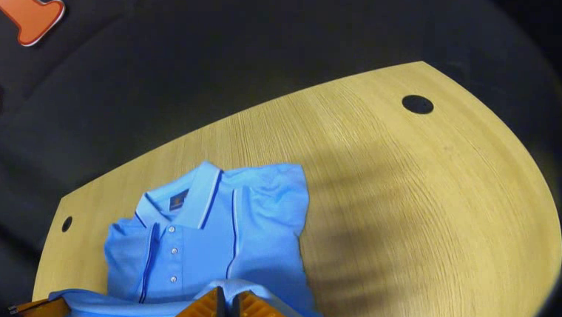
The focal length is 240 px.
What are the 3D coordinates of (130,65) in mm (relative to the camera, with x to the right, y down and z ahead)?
(-220, -178, 290)

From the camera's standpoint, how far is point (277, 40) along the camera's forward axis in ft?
1.087

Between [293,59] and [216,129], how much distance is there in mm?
211

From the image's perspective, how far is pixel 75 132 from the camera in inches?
14.00

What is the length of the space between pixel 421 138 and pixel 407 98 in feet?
0.345

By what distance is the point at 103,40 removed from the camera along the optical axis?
0.766 feet

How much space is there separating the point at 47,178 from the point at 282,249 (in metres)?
0.683

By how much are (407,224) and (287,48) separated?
12.82 inches

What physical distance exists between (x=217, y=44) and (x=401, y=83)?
32.7 cm

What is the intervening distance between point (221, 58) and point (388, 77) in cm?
30.9

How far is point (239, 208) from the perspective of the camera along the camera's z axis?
0.941 ft

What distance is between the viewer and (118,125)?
0.385 m

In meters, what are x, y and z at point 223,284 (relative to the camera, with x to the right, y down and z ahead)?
(-0.034, 0.093, 0.130)

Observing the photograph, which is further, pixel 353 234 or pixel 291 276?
pixel 353 234

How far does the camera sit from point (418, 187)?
24.5cm

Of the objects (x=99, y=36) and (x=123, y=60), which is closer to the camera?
(x=99, y=36)

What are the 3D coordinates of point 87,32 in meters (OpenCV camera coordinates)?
(-0.253, -0.227, 0.209)

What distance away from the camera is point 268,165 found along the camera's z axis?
1.072 ft

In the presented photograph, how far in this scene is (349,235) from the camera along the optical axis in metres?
0.233

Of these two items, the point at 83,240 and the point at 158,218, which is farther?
the point at 83,240

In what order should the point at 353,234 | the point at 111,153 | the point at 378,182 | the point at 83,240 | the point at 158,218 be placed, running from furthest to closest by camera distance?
the point at 111,153, the point at 83,240, the point at 158,218, the point at 378,182, the point at 353,234

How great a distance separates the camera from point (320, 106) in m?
0.401

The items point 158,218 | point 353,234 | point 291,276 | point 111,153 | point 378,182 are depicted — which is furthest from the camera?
point 111,153
